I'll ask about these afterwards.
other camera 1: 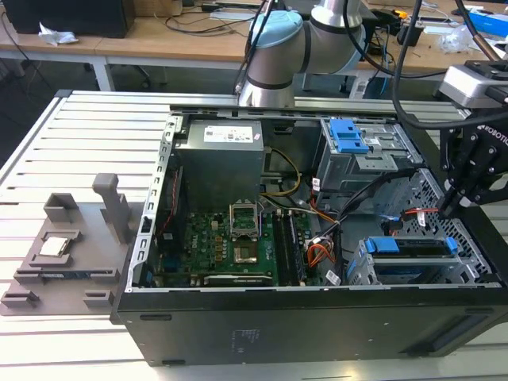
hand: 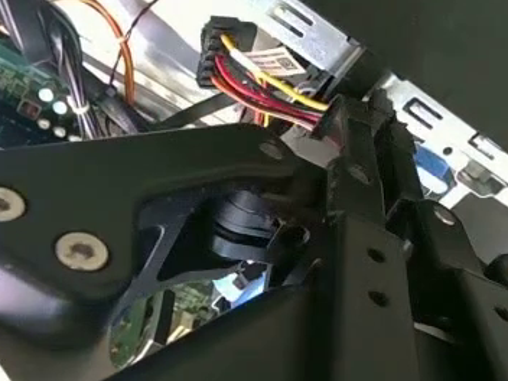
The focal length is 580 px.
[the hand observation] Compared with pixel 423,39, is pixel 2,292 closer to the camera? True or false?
True.

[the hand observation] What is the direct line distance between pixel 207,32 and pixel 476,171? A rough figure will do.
10 cm.

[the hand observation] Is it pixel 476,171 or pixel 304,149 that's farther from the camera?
Pixel 476,171.

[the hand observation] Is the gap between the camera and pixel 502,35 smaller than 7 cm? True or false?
False.

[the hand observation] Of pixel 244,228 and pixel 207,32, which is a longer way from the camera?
Pixel 207,32.

